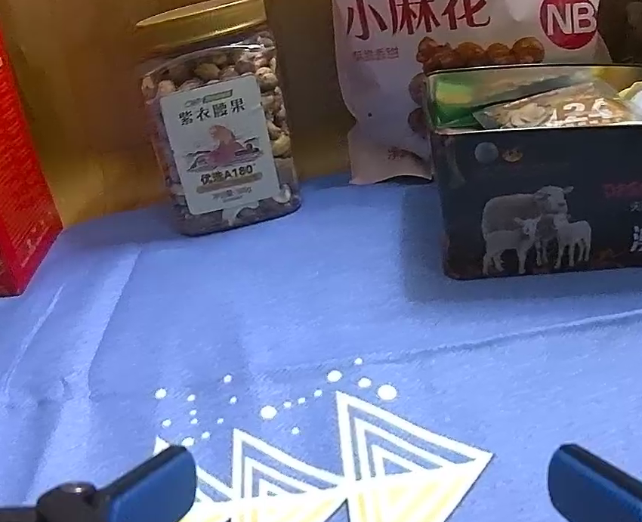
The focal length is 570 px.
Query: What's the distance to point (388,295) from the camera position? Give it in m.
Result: 0.288 metres.
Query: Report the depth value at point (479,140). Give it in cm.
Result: Close to 24.8 centimetres.
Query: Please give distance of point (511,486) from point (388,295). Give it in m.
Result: 0.128 metres or so.
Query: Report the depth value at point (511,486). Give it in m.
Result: The depth is 0.180 metres.
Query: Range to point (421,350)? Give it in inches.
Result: Depth: 9.5 inches.
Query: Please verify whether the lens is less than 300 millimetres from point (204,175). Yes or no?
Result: no
